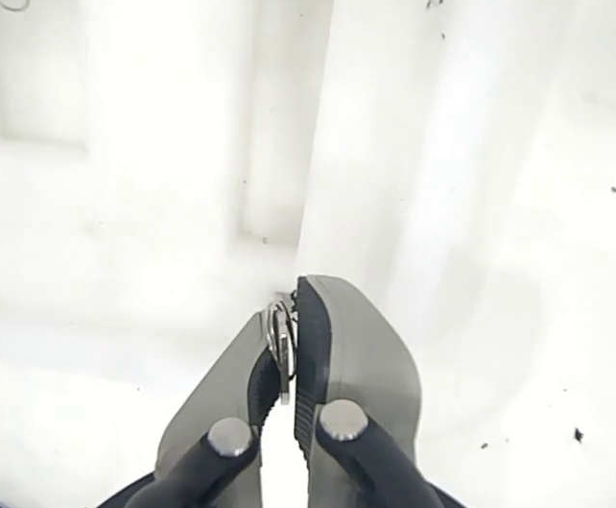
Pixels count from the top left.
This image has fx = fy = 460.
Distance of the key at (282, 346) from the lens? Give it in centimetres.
11.6

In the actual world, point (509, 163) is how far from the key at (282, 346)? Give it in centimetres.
10.9

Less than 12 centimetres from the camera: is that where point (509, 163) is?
no

